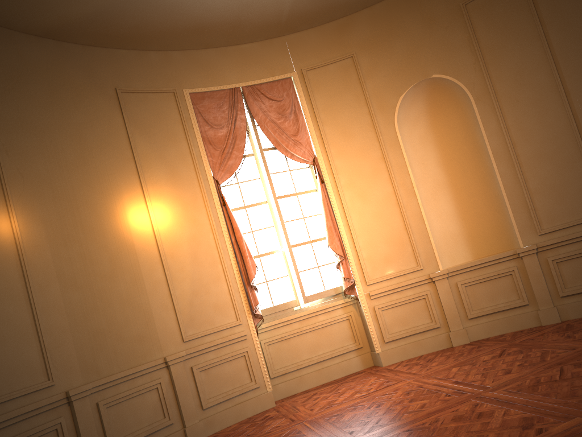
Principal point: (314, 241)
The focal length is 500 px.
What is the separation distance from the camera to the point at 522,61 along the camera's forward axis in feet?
18.1

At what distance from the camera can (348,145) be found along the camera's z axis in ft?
20.4

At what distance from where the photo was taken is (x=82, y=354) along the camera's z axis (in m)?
4.40

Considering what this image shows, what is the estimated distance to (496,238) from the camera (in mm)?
6182

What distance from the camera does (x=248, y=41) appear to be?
623 cm

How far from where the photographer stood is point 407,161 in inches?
241

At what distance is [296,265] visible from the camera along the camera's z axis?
606 centimetres

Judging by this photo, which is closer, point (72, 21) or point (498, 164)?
point (72, 21)

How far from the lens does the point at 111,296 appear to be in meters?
4.79

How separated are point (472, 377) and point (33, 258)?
388 centimetres

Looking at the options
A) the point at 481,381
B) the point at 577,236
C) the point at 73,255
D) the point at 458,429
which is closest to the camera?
the point at 458,429

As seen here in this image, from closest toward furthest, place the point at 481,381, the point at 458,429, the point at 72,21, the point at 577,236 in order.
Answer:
1. the point at 458,429
2. the point at 481,381
3. the point at 72,21
4. the point at 577,236

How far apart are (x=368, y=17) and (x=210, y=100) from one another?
2.22m

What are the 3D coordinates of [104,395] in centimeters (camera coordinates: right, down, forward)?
(-186, 136, 446)

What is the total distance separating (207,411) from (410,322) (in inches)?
99.2

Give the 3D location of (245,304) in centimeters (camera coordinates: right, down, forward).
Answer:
(-78, 71, 567)

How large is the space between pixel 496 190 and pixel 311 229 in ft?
7.42

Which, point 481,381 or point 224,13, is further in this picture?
point 224,13

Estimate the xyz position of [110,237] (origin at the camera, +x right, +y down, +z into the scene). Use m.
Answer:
(-2.00, -0.04, 4.95)

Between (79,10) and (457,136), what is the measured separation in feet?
14.5

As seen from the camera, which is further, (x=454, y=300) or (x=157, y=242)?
(x=454, y=300)

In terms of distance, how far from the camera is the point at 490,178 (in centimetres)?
606

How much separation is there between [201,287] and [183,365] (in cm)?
85
